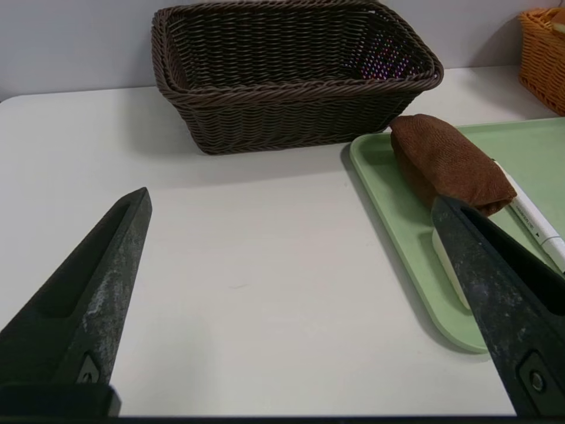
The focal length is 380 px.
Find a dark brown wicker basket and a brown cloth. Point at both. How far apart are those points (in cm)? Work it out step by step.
Dark brown wicker basket: at (286, 74), depth ≈ 53.5 cm
Brown cloth: at (446, 166), depth ≈ 35.1 cm
Offset across the image ≈ 20.5 cm
Depth offset = 53.5 - 35.1 = 18.4 cm
Total distance = √(offset across the image² + depth offset²) = √(20.5² + 18.4²) = 27.5 cm
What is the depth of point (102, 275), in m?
0.082
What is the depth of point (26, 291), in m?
0.321
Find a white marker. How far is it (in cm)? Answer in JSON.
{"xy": [535, 221], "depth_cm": 36.8}
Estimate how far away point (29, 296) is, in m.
0.318
